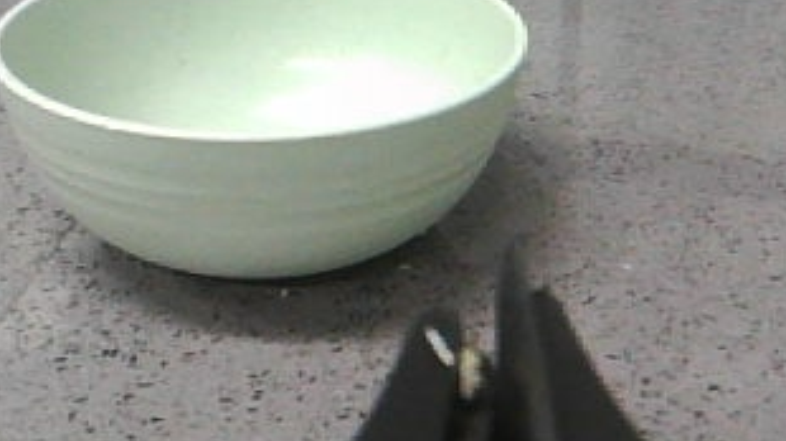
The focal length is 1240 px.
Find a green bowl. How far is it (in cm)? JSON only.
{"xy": [252, 112], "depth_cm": 36.9}
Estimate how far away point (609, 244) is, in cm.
32.4
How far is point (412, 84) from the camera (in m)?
0.37
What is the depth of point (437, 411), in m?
0.09
